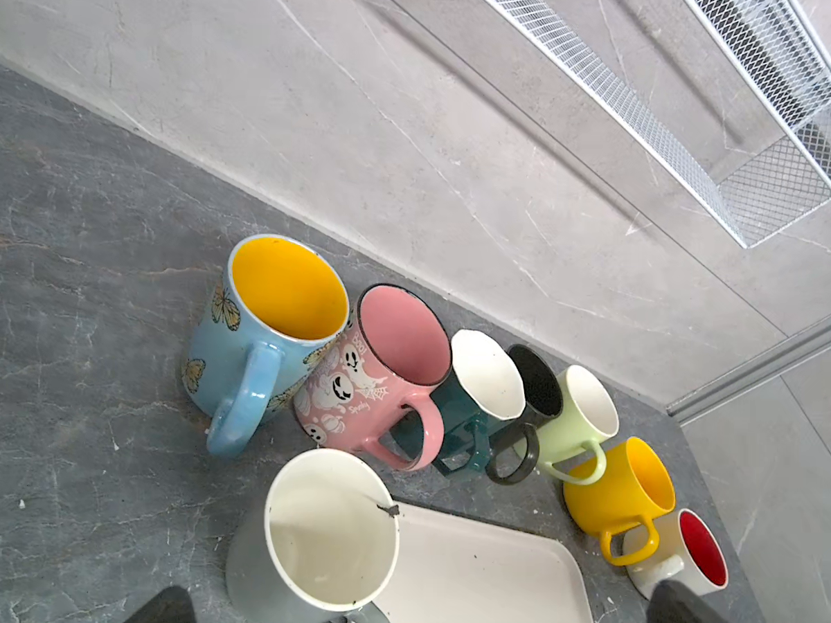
the handle at (241,411) lateral displacement from the fingertips: Left: 0.102 meters.
gripper advance to level with the handle at (241,411): 0.164 meters.
the light green mug at (583,428) along-axis offset from the gripper tips: 0.336 meters.
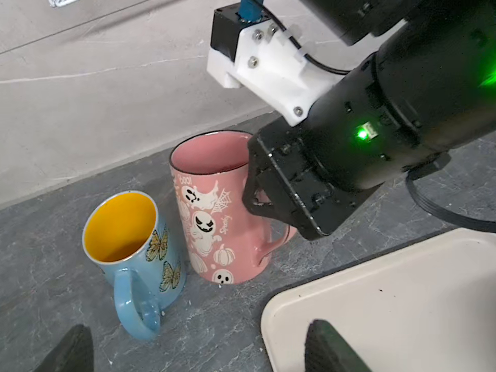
the handle at (129,301) lateral displacement from the fingertips: Left: 0.062 meters.
gripper advance to level with the handle at (129,301): 0.164 meters.
the glossy pink ceramic mug at (231,246) along-axis offset from the gripper tips: 0.175 meters.
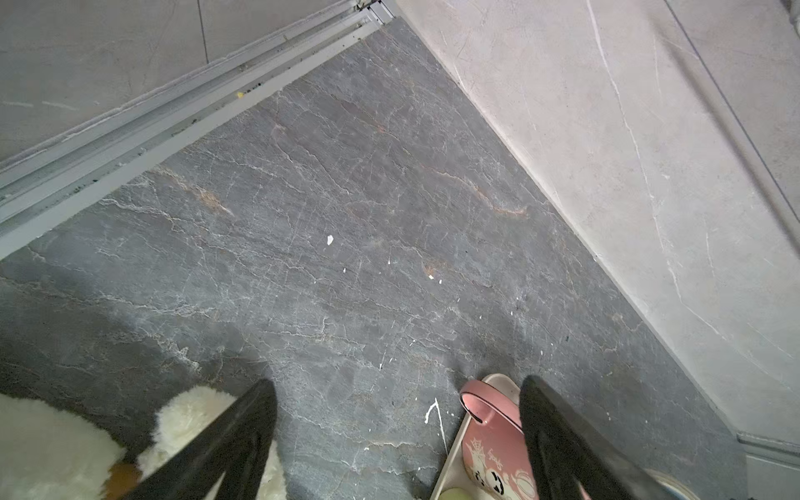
the pink mug at (493,445) lateral displacement from the fingertips: Right: 0.093 meters.
gripper advance to level with the pink mug at (493,445): 0.097 meters.
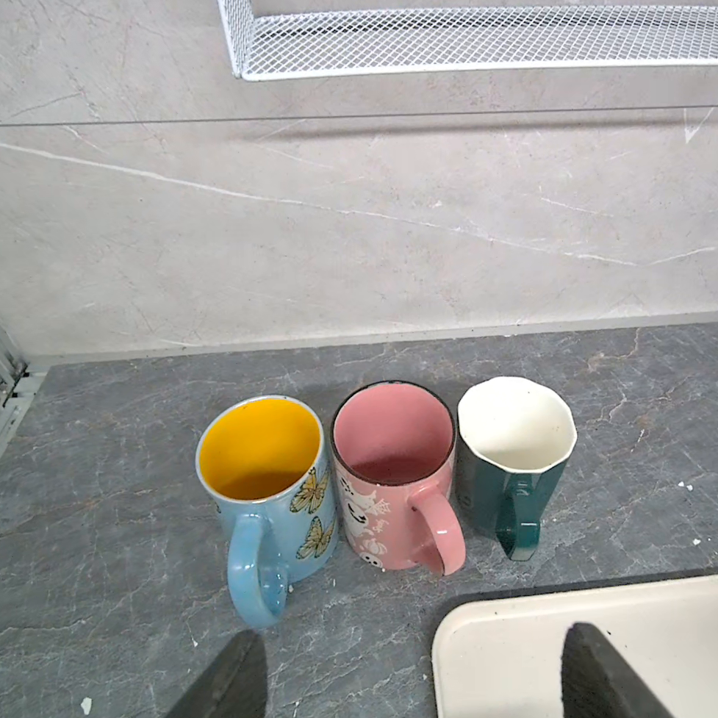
the mug at (261,453) lateral displacement from the fingertips: Left: 0.115 meters.
gripper advance to level with the mug at (261,453): 0.255 meters.
